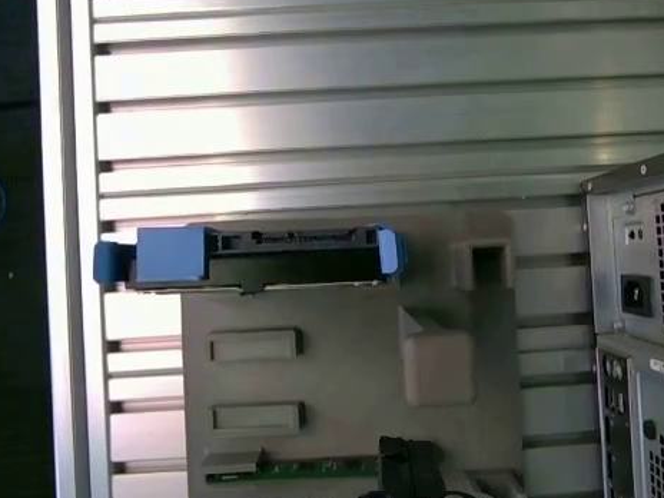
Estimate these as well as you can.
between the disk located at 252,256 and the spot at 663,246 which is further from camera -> The spot at 663,246.
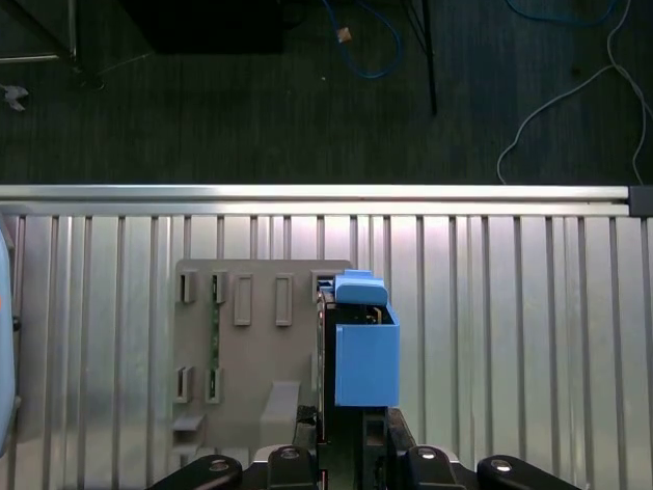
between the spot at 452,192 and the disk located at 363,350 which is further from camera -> The spot at 452,192.
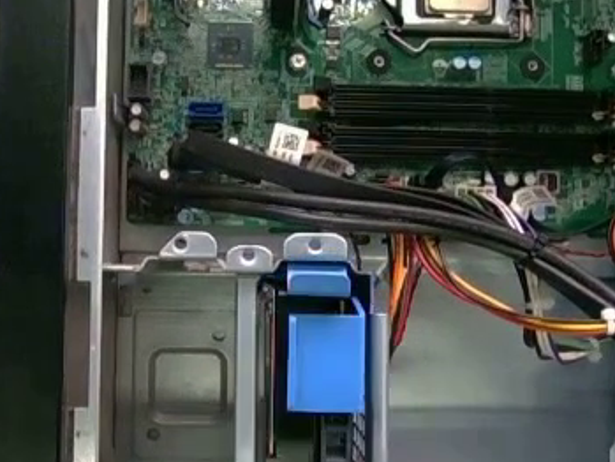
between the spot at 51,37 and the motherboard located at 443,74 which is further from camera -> The motherboard located at 443,74.
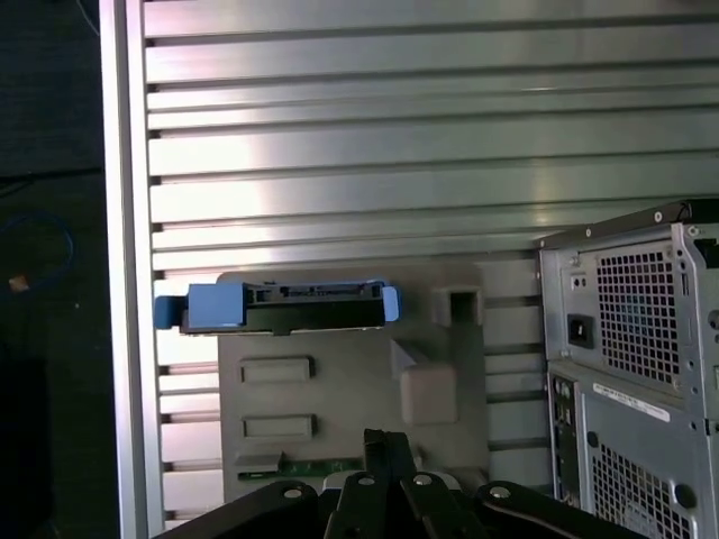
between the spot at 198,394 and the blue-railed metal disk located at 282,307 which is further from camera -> The spot at 198,394.
